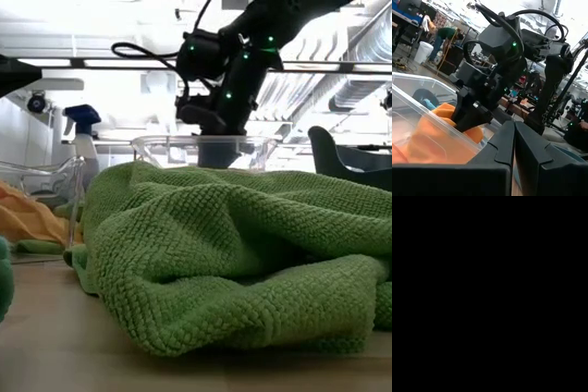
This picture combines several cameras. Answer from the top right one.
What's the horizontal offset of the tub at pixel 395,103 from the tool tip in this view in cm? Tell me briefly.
Looks like 19.3cm left.
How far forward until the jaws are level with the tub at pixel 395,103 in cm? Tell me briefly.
The tub at pixel 395,103 is 18.9cm ahead.
